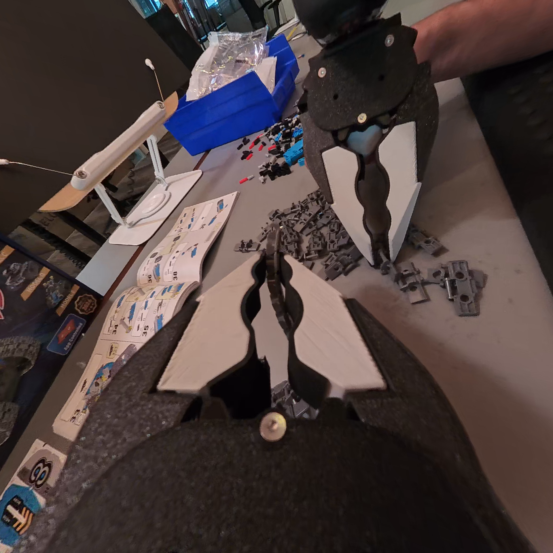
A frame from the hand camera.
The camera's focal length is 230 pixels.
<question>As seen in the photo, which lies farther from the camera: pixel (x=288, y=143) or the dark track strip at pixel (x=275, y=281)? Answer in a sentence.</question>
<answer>Out of pixel (x=288, y=143) and the dark track strip at pixel (x=275, y=281), the one further from the camera is pixel (x=288, y=143).</answer>
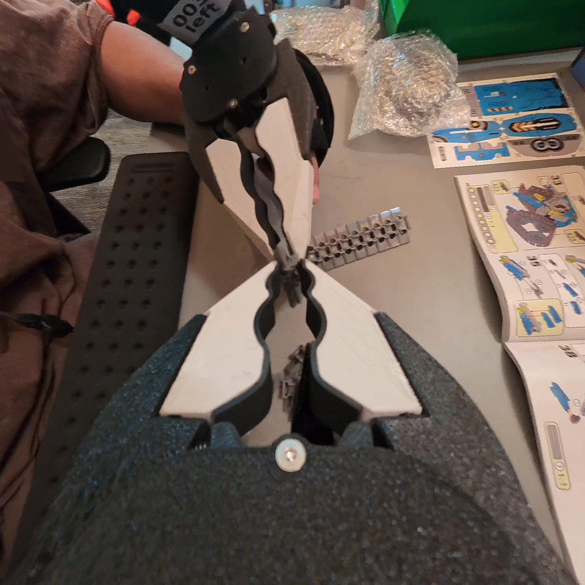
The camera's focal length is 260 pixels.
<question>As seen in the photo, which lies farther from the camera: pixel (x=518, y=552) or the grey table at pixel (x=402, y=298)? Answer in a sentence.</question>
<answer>Out of pixel (x=518, y=552) and the grey table at pixel (x=402, y=298), the one further from the camera is the grey table at pixel (x=402, y=298).</answer>
